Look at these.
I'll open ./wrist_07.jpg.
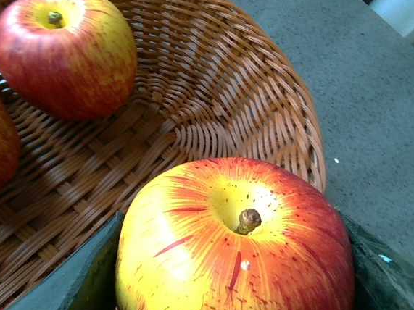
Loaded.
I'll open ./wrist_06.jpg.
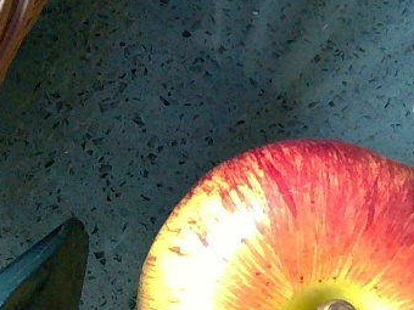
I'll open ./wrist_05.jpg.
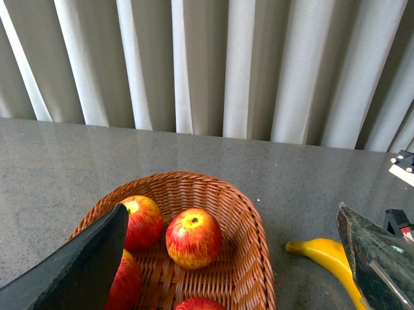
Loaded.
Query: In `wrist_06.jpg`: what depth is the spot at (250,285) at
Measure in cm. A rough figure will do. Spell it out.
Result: eight centimetres
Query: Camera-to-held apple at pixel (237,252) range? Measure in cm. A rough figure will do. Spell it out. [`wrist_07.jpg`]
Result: seven centimetres
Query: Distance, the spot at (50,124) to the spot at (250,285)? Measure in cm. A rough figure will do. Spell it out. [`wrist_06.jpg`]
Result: nine centimetres
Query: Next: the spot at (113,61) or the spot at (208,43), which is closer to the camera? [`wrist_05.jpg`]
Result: the spot at (208,43)
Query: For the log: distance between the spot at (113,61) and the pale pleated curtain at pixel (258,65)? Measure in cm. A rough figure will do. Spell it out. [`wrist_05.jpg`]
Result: thirty-six centimetres
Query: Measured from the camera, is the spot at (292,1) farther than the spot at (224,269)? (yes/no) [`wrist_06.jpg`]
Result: yes
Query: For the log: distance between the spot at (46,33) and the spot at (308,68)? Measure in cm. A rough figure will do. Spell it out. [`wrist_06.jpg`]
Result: eight centimetres
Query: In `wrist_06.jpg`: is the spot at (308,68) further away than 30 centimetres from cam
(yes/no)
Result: no
